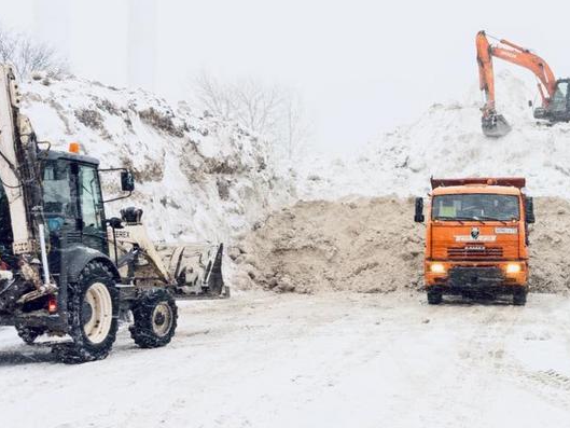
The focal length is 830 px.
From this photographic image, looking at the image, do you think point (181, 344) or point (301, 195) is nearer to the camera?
point (181, 344)

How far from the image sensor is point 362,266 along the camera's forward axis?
873 inches

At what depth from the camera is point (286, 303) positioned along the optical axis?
18.7 meters

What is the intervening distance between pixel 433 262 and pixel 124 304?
27.0ft

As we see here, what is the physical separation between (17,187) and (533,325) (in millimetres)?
9093

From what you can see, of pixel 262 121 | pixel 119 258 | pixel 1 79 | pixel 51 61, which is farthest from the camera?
pixel 262 121

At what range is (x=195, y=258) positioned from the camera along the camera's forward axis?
13395 millimetres

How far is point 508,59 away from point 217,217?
19517 millimetres

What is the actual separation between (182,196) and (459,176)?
52.6 ft

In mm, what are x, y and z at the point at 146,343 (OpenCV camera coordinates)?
(-1961, 1824, 11719)

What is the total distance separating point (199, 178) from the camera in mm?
24096

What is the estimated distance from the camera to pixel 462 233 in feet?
57.8

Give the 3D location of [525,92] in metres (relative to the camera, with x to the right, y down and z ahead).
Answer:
(12.70, -6.44, 44.06)

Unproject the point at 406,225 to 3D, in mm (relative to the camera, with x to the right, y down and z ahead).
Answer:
(3465, 337, 23732)

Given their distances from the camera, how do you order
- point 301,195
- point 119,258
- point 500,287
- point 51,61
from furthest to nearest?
point 51,61 → point 301,195 → point 500,287 → point 119,258

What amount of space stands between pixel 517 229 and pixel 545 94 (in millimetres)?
23372

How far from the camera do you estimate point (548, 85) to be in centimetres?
3859

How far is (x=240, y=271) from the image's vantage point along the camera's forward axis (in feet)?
71.8

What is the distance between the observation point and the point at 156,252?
12.9 meters

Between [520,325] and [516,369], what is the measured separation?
490 cm

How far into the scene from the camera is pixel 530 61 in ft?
124

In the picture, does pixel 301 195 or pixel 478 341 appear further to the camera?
pixel 301 195

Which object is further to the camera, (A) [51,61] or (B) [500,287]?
(A) [51,61]
